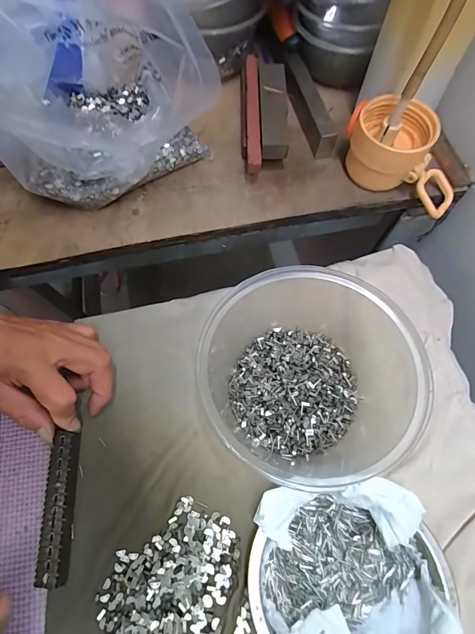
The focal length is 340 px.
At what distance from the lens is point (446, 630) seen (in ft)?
0.633

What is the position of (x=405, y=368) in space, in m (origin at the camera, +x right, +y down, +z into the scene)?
(0.109, 0.034, 0.227)

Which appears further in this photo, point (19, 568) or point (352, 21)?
point (352, 21)

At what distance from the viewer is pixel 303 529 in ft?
0.771

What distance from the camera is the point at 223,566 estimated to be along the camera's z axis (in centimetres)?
22.1

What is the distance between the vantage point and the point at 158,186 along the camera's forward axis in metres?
0.328

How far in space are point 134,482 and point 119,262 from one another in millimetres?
200

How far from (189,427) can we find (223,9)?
35.4cm

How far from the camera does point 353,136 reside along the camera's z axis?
307 mm

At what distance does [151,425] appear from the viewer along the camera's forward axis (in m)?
0.261

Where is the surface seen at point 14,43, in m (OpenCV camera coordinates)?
(-0.179, -0.217, 0.275)

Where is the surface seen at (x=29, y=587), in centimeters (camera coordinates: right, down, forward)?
(-14.2, 18.5, 21.4)

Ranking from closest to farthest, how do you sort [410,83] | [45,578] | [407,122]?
[45,578] → [410,83] → [407,122]

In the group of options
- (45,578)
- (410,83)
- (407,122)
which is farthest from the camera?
(407,122)

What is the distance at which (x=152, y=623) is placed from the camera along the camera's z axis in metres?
0.203

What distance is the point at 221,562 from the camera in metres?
0.221

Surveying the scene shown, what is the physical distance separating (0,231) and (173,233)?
15.8cm

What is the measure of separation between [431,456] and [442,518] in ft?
0.136

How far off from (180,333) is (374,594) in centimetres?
23.3

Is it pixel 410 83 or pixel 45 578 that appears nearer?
pixel 45 578

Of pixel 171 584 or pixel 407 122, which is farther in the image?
pixel 407 122

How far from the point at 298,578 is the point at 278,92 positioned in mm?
401

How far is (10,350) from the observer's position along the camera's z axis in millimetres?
218
